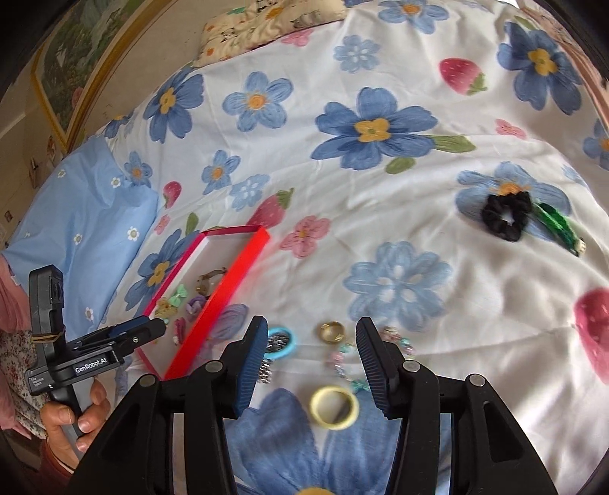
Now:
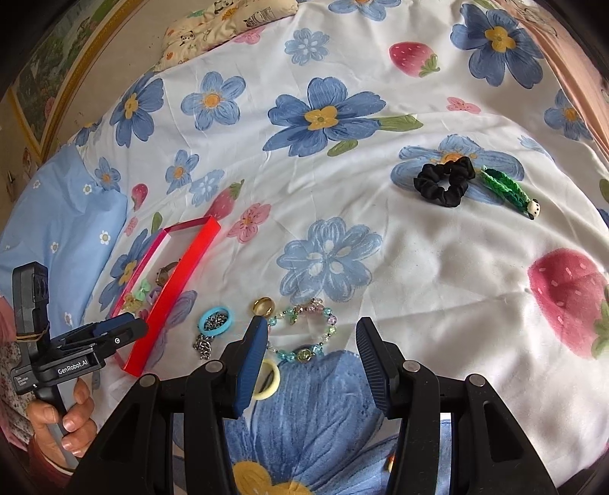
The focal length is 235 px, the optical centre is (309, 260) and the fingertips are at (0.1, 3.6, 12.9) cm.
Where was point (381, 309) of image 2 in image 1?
[455, 341]
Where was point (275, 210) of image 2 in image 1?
[335, 226]
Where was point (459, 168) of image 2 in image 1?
[521, 203]
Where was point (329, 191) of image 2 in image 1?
[394, 213]
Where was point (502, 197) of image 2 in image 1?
[554, 233]
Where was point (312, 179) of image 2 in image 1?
[372, 196]
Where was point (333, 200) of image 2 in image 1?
[399, 223]
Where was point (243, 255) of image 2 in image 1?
[302, 272]
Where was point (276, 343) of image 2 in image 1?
[350, 372]
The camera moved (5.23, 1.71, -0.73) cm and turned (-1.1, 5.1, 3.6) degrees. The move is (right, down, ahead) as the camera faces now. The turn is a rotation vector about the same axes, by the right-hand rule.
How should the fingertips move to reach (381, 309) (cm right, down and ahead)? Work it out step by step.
In image 1: (455, 341)
Lens distortion: too large to triangulate
Estimated depth ≈ 17.6 cm
Right of the camera ≈ 5.7 cm
Down from the camera ≈ 3.9 cm
From the fingertips = (right, down, depth) - fingertips = (5.7, 3.9, 17.6) - (0.1, 3.6, 12.9) = (5.6, 0.3, 4.7) cm
Between the fingers? no
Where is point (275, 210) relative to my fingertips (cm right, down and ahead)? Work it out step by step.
In image 1: (335, 226)
Lens distortion: small
With the camera's turn undone = (335, 226) rotated by (1.1, -5.1, -3.6) degrees = (312, 221)
Disparity in x = 312 - 275 = 37 px
Pixels from centre = 312 - 309 = 3 px
Depth = (focal length * move right - pixels from centre * move ahead) / disparity = (235 * 5.23 - 3 * (-0.73)) / 37 = (1229.05 - (-2.19)) / 37 = 1231.24 / 37 = 33.3 cm
Right of the camera ≈ -4.9 cm
Down from the camera ≈ -7.3 cm
From the fingertips = (right, down, depth) - fingertips = (-4.9, -7.3, 33.3) - (0.1, 3.6, 12.9) = (-5.0, -10.9, 20.4) cm
Between the fingers? no
